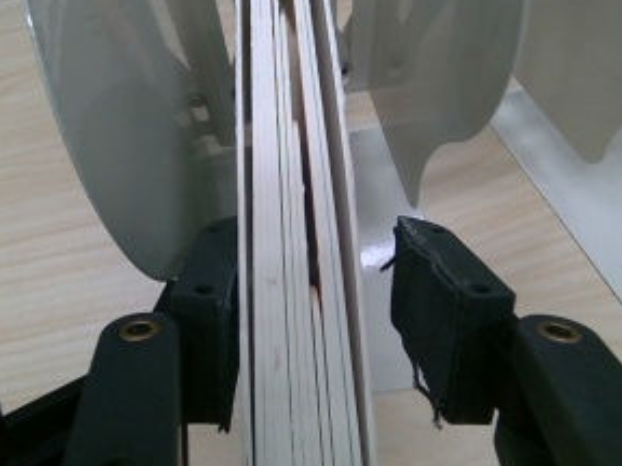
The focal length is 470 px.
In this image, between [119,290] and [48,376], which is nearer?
[48,376]

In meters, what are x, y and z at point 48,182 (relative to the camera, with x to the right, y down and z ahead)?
(-0.143, -0.028, 0.245)

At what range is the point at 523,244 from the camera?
218 mm

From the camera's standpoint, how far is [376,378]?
0.188 meters

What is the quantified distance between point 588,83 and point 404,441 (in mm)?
164

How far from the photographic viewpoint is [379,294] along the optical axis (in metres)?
0.207

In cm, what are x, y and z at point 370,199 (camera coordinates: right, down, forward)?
(2.9, -1.6, 23.1)

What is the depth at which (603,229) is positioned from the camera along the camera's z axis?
22.0cm

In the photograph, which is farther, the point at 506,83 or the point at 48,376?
the point at 48,376

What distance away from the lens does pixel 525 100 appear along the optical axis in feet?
0.861

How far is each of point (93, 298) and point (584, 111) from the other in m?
0.233

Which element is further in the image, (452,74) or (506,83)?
(452,74)

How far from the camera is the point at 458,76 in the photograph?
0.139 meters

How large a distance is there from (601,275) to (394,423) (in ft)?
0.368

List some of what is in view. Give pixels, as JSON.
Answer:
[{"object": "book", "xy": [301, 242]}]

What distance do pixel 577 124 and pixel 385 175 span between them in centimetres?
8.7

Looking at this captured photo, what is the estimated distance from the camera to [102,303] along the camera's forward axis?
208mm

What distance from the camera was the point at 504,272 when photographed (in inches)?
8.30
